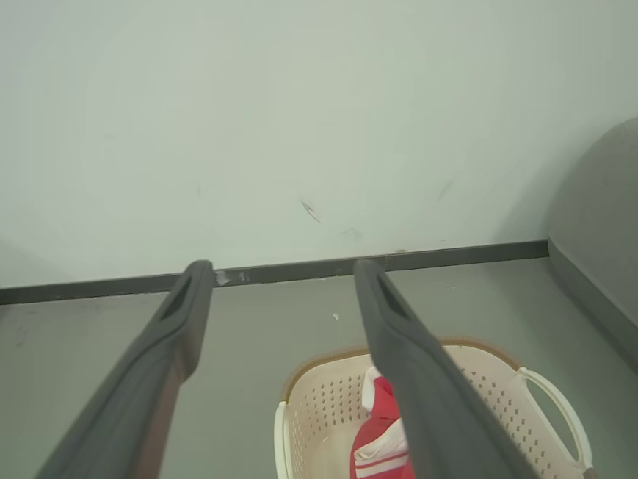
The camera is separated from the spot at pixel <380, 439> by 41 centimeters.
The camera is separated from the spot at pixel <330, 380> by 46 centimeters.
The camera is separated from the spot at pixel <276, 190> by 66 centimeters.
